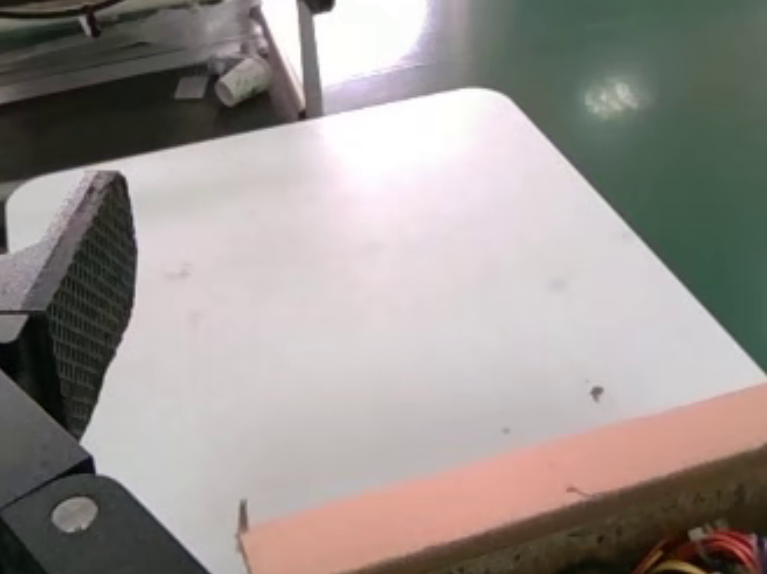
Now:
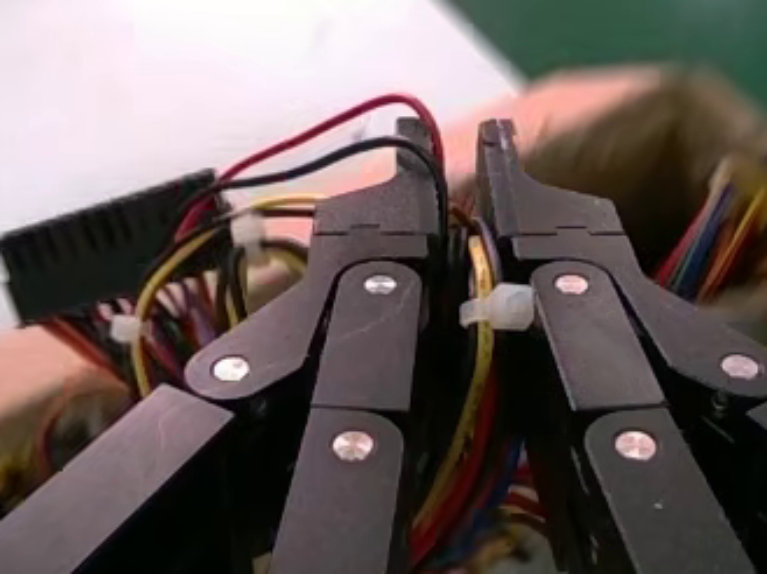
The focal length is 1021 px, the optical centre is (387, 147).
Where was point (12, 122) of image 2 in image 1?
[255, 312]
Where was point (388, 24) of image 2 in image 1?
[625, 289]
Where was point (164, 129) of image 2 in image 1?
[403, 346]
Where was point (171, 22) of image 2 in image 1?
[412, 249]
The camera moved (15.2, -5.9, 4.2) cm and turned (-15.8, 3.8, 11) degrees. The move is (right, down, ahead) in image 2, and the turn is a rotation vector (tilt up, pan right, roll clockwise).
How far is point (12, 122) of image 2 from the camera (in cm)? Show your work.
Same point in image 1: (255, 312)
Lens distortion: small
Corrected for the turn = (255, 312) rotated by (15.8, -3.8, -11) degrees = (194, 59)
Parallax in x = 194 - 12 = 182 px
Pixels from centre = 194 - 387 = -193 px
Depth = (focal length * move right - pixels from centre * move ahead) / parallax = (1021 * 15.2 - (-193) * 4.2) / 182 = (15519.2 - (-810.6)) / 182 = 16329.8 / 182 = 89.7 cm
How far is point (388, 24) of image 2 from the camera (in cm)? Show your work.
Same point in image 1: (625, 289)
Lens distortion: small
Corrected for the turn = (625, 289) rotated by (15.8, -3.8, -11) degrees = (551, -34)
Parallax in x = 551 - 388 = 163 px
Pixels from centre = 551 - 387 = 164 px
Depth = (focal length * move right - pixels from centre * move ahead) / parallax = (1021 * 15.2 - 164 * 4.2) / 163 = (15519.2 - 688.8) / 163 = 14830.4 / 163 = 91.0 cm
